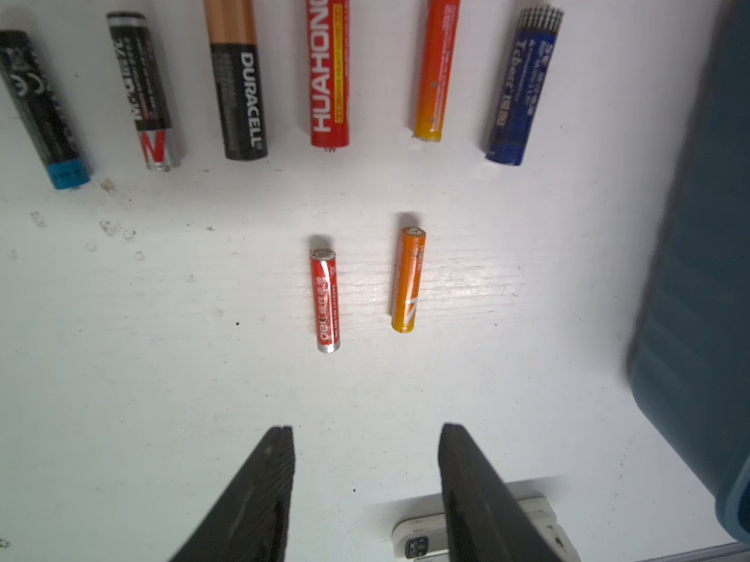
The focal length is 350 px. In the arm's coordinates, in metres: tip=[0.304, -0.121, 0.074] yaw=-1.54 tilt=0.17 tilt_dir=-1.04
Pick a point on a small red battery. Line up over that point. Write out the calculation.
Small red battery: at (326, 299)
Spot straight below the gripper: (349, 306)
Error right in the picture ≈ -0.009 m
Error up in the picture ≈ 0.010 m
Picture right, in the arm's axes = (cos(yaw), sin(yaw)) = (cos(-1.54), sin(-1.54)) = (0.031, -1.000)
Picture up, in the arm's axes = (-sin(yaw), cos(yaw)) = (1.000, 0.031)
Move = error right × picture right + error up × picture up = -0.009 × (0.031, -1.000) + 0.010 × (1.000, 0.031) = (0.010, 0.009) m
Goal = tip + move = (0.304, -0.121) + (0.010, 0.009) = (0.314, -0.112) m
Length of the move = √(0.010² + 0.009²) = 0.013 m
Lined up before the move (within 0.02 m)? 0.013 < 0.02, so yes
